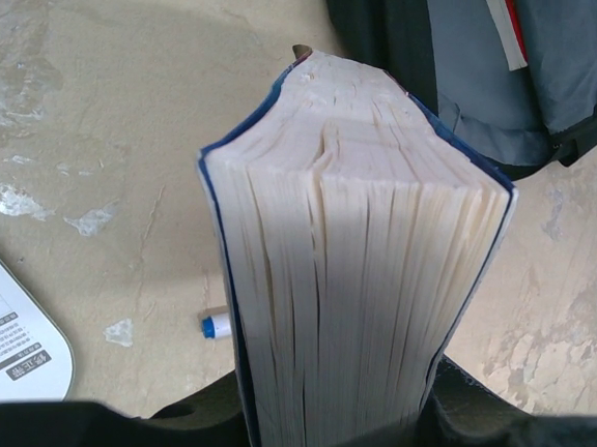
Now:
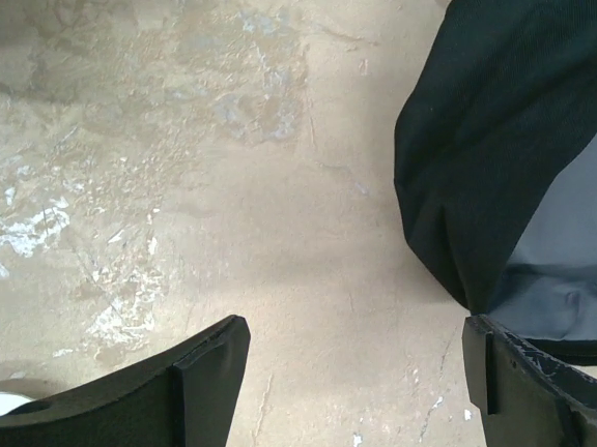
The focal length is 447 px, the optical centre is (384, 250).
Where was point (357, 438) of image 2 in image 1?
hidden
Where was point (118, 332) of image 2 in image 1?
[2, 114]
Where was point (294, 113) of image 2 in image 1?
out of view
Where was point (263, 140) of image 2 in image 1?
out of view
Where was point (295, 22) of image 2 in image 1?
out of view
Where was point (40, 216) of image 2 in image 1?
out of view
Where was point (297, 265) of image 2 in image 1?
[195, 90]
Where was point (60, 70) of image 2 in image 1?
out of view
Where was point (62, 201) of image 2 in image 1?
out of view
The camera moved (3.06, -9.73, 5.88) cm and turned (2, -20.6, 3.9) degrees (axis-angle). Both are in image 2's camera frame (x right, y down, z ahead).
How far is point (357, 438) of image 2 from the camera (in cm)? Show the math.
Match in image 1: hidden, so can't triangulate
Depth by eye ≈ 26.6 cm
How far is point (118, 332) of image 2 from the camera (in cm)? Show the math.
Match in image 1: (2, 114)
Lens distortion: too large to triangulate
Depth by eye ≈ 23.8 cm
